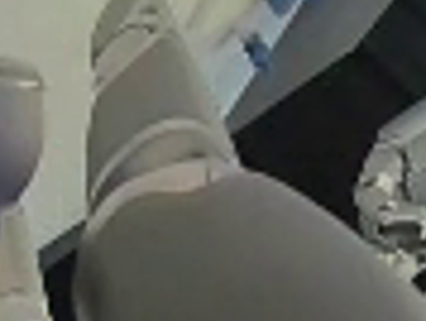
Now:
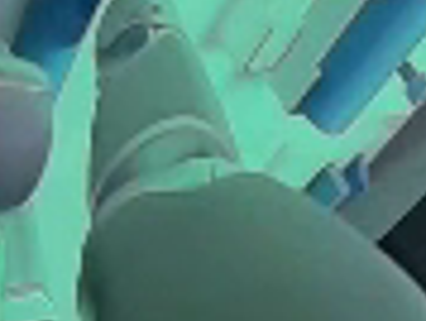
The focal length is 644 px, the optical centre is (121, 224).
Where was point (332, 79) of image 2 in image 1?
out of view
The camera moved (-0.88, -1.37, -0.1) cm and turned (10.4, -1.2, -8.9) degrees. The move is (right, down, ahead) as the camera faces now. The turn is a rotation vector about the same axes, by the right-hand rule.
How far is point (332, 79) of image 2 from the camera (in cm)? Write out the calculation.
In image 1: out of view, so can't triangulate
Depth ≈ 21.1 cm
